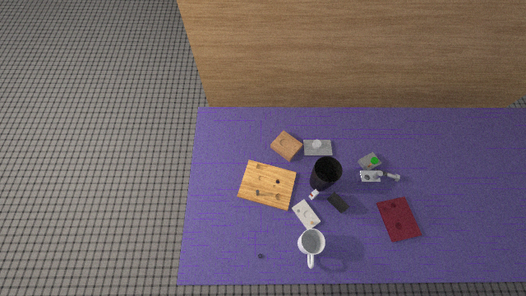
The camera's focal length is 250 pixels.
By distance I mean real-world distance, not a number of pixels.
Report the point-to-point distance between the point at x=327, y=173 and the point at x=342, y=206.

~5 in

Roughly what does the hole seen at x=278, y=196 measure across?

~1 in

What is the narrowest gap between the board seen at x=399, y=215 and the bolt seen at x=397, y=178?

~2 in

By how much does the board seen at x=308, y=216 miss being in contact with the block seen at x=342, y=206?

~3 in

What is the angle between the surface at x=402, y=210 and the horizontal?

~0°

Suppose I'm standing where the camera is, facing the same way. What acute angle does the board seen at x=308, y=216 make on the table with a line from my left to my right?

~56°

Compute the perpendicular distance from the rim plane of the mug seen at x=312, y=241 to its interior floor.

~4 in

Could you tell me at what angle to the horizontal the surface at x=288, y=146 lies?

~5°

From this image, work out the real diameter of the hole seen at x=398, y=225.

~1 in

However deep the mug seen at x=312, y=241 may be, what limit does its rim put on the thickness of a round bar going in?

~3 in

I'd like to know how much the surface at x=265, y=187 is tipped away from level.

~0°

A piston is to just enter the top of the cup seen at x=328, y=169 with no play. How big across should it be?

~3 in

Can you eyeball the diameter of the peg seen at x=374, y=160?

~1 in

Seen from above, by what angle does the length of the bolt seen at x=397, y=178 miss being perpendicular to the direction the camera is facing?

~21°

